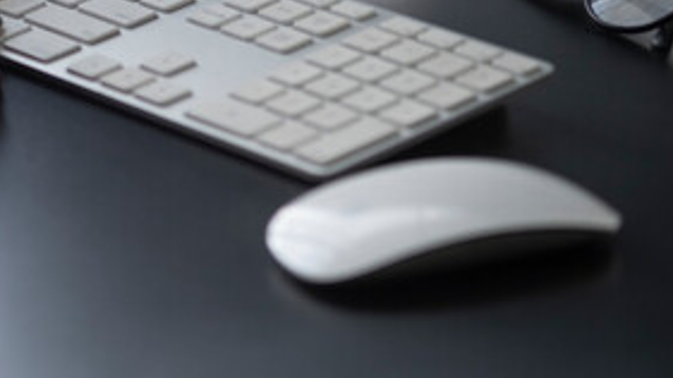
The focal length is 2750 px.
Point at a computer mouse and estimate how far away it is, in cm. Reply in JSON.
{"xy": [432, 218], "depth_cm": 90.4}
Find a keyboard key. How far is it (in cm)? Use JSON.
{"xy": [346, 142], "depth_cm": 97.2}
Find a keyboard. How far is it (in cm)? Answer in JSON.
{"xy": [207, 41], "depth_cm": 105.6}
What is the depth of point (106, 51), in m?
1.061
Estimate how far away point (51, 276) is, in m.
0.934
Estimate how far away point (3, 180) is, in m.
0.995
